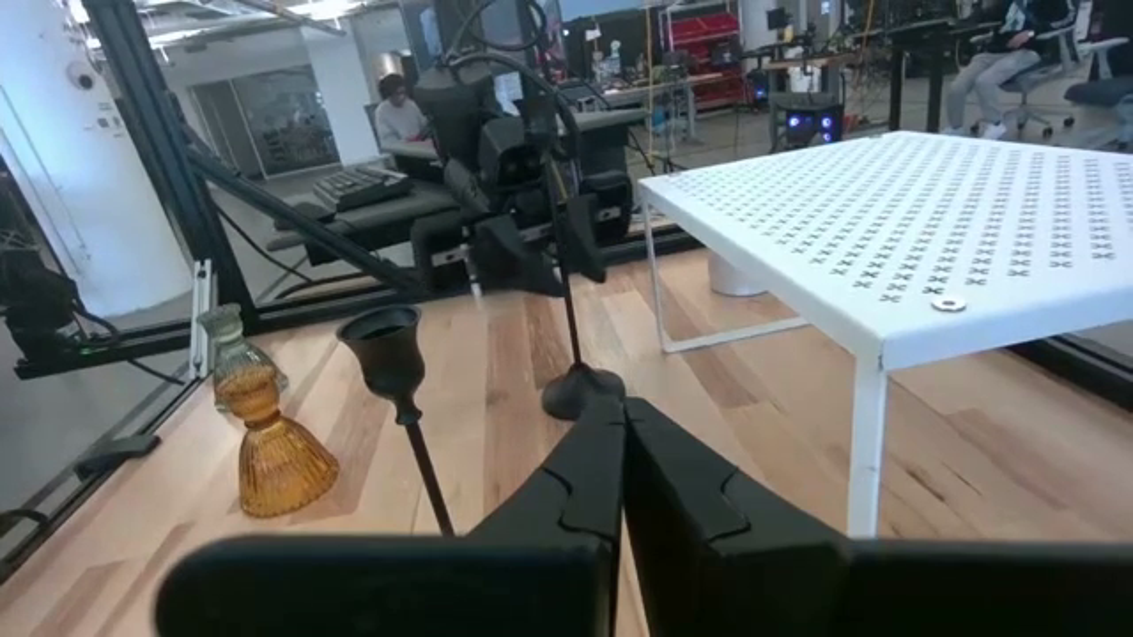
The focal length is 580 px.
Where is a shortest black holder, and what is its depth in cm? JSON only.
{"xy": [588, 383], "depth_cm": 44.7}
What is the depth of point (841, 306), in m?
0.20
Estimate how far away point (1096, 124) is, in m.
3.38
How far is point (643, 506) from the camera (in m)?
0.08
